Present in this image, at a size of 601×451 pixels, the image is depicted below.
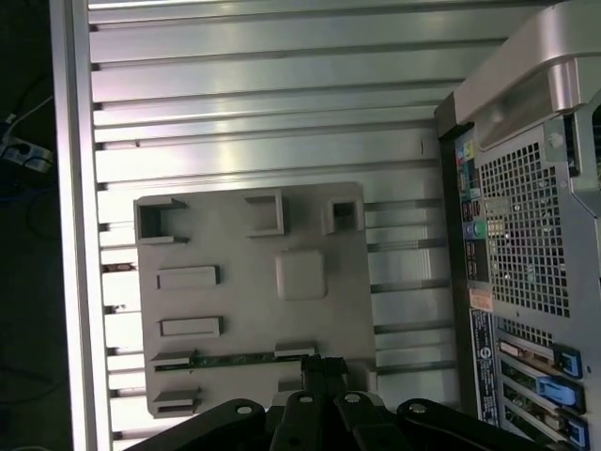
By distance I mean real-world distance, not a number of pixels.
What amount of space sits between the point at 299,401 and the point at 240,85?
1.073 ft

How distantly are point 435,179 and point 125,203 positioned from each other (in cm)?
30.3

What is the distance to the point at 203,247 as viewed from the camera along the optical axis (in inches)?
13.83

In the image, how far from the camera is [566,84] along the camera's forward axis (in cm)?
20.5

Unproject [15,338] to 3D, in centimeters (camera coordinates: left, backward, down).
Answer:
(88.6, -115.0, 33.7)

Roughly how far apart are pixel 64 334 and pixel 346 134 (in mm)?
1186

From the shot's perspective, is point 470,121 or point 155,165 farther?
point 155,165

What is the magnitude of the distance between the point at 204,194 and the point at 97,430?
0.812ft

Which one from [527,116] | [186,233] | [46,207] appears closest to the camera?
[527,116]

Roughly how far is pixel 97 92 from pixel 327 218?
10.18 inches

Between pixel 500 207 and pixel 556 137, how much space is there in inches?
3.18

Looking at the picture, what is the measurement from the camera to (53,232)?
116.3 cm

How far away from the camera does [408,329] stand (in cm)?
36.0

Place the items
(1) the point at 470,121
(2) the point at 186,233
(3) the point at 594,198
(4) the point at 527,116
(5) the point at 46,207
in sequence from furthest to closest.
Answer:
(5) the point at 46,207
(2) the point at 186,233
(1) the point at 470,121
(4) the point at 527,116
(3) the point at 594,198

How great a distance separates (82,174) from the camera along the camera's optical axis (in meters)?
0.36

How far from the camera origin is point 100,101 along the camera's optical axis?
0.36 m

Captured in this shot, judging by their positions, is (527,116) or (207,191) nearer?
(527,116)

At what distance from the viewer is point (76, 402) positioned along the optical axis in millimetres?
349

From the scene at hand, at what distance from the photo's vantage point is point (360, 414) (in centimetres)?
10.5

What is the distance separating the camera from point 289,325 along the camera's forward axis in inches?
13.82

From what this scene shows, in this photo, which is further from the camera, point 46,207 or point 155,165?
point 46,207

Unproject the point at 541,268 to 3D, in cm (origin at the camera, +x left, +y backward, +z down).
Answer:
(-15.9, -24.2, 2.4)

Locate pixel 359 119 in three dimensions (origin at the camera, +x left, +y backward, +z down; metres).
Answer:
(-0.060, -0.367, -0.110)
